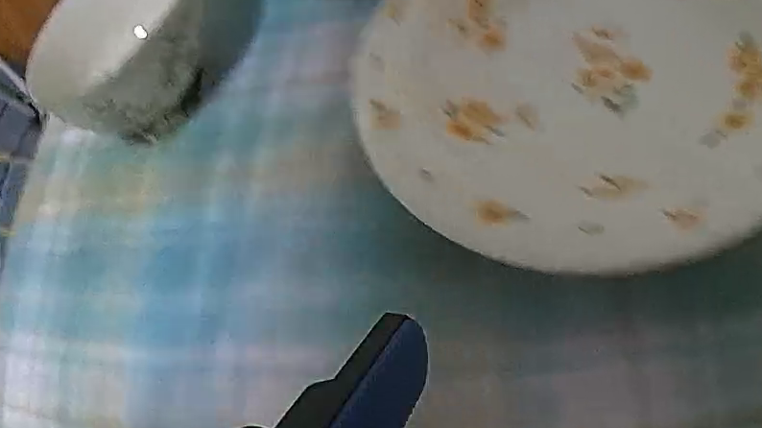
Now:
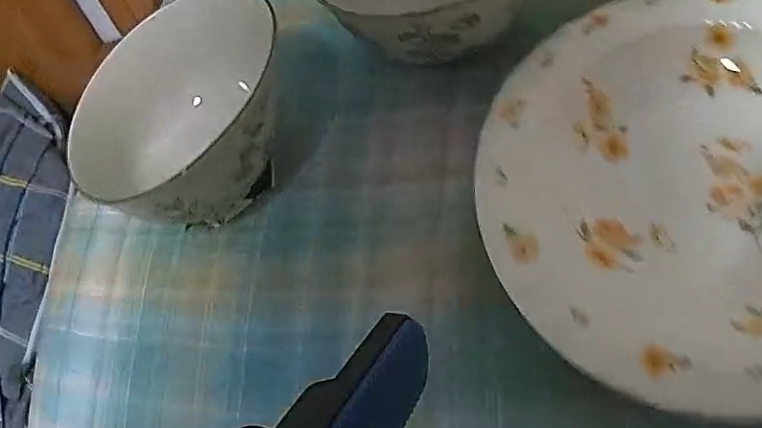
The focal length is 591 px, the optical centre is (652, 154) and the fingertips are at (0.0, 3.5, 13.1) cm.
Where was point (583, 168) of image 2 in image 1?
[458, 57]
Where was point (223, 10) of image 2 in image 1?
out of view
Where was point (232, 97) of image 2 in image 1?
[159, 12]
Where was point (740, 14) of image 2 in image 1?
out of view
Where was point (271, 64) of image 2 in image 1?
out of view
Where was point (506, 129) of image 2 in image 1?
[390, 26]
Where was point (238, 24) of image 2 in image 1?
out of view
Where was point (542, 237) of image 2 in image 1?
[406, 111]
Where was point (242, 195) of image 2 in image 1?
[173, 105]
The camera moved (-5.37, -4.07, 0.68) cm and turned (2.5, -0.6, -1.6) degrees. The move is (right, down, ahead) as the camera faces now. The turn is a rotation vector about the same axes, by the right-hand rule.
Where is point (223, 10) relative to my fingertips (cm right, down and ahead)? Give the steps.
Match in image 1: out of view, so can't triangulate
Depth ~ 22.8 cm
Right of the camera ~ -21.1 cm
Down from the camera ~ -7.1 cm
From the fingertips = (right, down, depth) - fingertips = (-21.1, -7.1, 22.8) - (0.0, 3.5, 13.1) = (-21.1, -10.6, 9.7) cm
Would the fingertips close on that exact spot? no
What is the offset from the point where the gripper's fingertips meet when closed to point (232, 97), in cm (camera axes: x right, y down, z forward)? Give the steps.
Match in image 1: (159, 12)
Lens distortion: too large to triangulate
Depth ~ 23.8 cm
Right of the camera ~ -20.8 cm
Down from the camera ~ -2.8 cm
From the fingertips = (right, down, depth) - fingertips = (-20.8, -2.8, 23.8) - (0.0, 3.5, 13.1) = (-20.8, -6.3, 10.7) cm
Would the fingertips close on that exact spot? no
